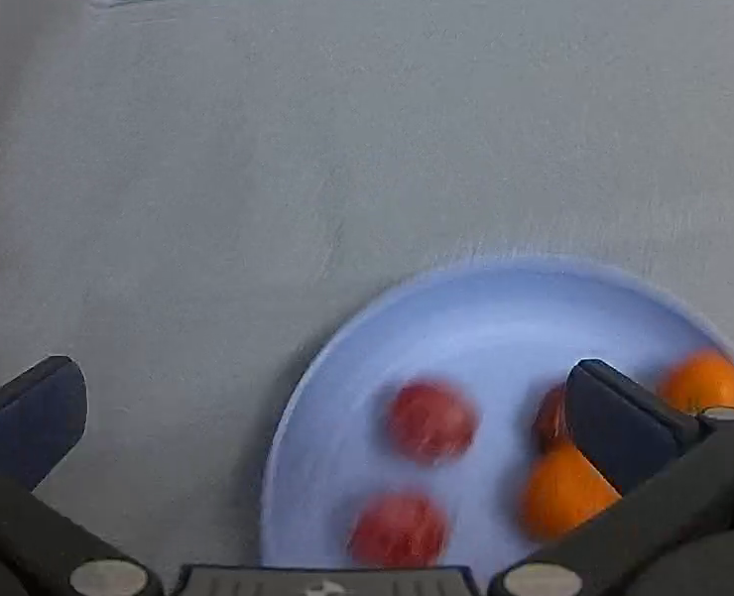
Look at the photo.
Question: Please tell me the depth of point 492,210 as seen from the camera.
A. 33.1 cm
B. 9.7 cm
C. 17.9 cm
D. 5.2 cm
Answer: A.

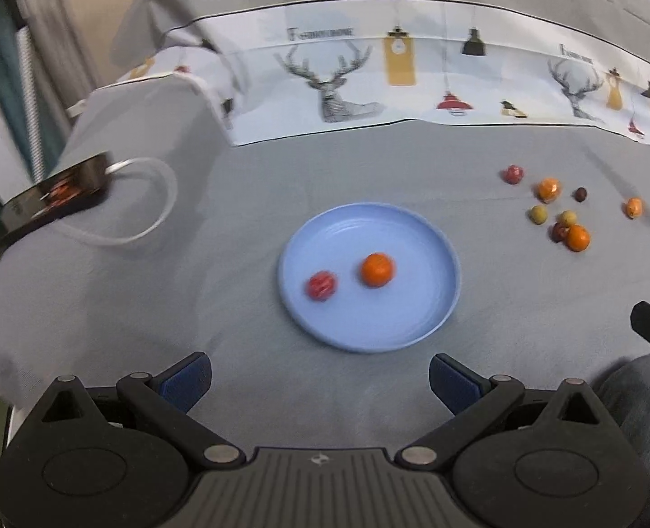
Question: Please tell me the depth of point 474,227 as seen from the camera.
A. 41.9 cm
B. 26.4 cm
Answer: A.

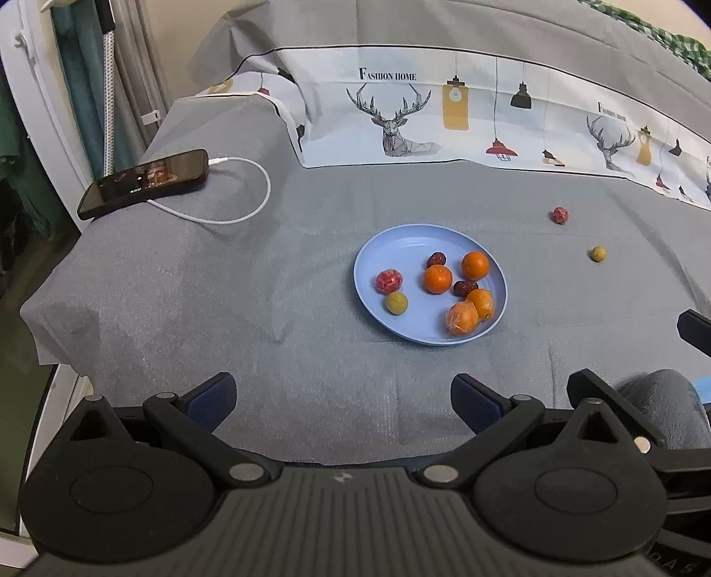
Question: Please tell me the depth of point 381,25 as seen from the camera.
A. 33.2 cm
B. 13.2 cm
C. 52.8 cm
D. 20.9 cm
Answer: C.

